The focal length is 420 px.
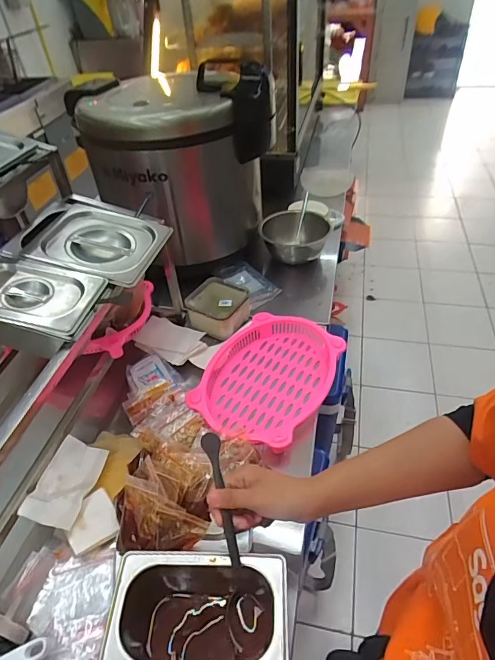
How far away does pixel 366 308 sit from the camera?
2120mm

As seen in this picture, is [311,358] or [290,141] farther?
[290,141]

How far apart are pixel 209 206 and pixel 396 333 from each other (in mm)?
1334

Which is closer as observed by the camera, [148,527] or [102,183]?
[148,527]

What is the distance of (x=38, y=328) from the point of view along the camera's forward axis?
20.58 inches

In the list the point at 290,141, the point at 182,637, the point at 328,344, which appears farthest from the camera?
the point at 290,141

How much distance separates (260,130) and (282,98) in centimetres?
46.9

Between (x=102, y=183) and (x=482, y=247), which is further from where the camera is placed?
(x=482, y=247)

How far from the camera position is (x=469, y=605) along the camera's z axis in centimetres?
26.9

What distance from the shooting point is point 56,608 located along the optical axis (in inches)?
19.87

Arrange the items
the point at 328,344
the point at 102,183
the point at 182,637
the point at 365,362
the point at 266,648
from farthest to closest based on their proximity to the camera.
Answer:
the point at 365,362 > the point at 102,183 > the point at 328,344 > the point at 182,637 > the point at 266,648

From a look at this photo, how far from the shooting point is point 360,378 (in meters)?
1.825

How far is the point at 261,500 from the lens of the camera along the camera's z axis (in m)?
0.457

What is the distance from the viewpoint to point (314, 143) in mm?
1716

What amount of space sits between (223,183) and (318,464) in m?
0.687

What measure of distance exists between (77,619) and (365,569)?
0.981 m

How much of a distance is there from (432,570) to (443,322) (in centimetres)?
189.7

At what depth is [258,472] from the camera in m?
0.476

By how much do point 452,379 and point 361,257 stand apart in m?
0.857

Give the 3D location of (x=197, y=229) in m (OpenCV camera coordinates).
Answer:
(-0.122, -0.245, 1.037)

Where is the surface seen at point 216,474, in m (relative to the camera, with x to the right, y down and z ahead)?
(-0.036, 0.166, 0.489)

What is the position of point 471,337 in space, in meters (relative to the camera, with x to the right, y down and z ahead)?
(1.025, 0.035, 1.948)

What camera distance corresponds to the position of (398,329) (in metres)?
2.030
